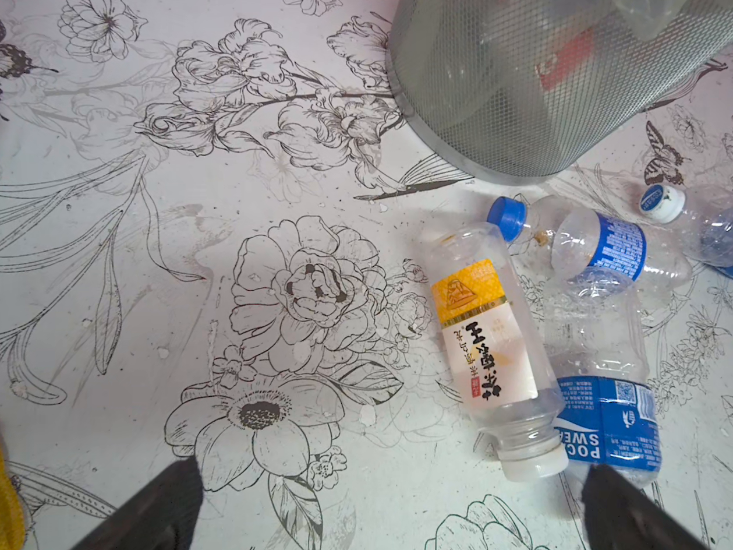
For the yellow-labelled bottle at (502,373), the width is 6.2 centimeters.
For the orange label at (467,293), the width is 2.9 centimeters.
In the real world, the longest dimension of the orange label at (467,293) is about 4.7 centimeters.
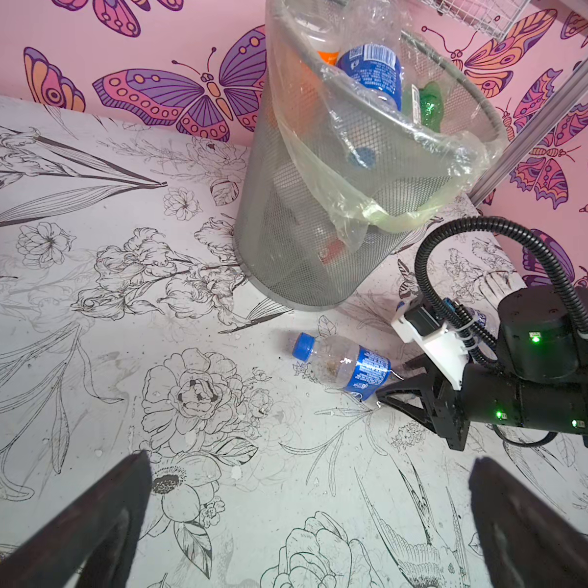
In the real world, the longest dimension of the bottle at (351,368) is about 12.0 centimeters.
